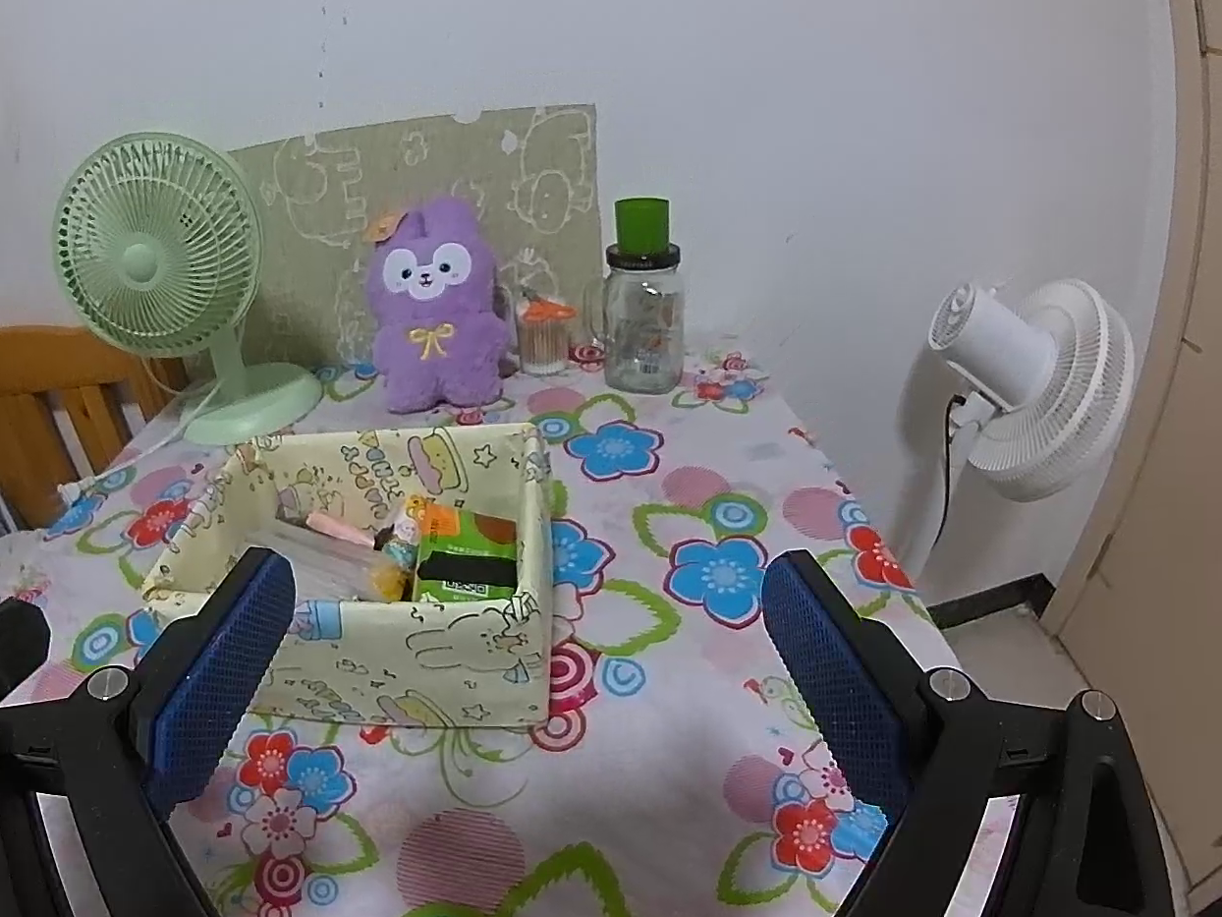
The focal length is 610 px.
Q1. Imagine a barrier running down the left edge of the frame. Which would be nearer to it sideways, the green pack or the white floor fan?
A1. the green pack

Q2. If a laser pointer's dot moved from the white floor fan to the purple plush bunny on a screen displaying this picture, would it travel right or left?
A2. left

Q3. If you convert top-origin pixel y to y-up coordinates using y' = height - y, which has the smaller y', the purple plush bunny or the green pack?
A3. the green pack

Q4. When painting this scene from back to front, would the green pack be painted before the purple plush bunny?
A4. no

